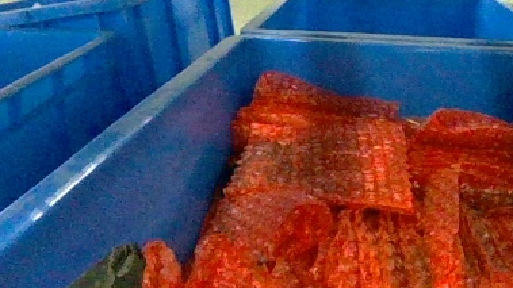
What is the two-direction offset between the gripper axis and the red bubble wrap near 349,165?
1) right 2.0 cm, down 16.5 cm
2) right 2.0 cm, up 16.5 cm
1
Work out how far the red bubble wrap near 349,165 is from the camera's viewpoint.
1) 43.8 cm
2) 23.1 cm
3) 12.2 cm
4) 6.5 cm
1
